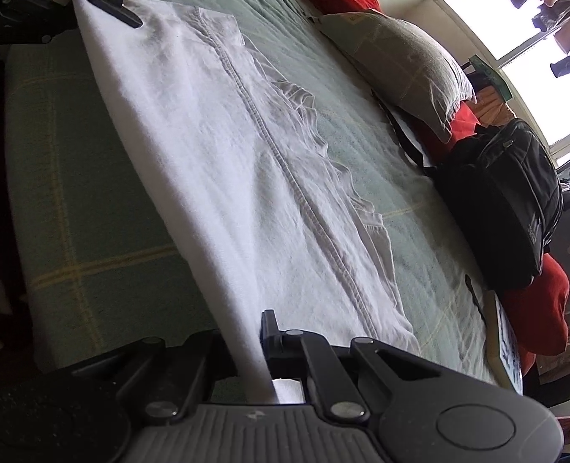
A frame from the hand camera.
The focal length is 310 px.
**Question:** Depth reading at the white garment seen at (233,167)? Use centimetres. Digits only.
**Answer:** 22.1

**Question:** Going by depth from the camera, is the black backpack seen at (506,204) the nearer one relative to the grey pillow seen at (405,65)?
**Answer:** yes

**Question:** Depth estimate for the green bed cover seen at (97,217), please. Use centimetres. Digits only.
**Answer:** 15.5

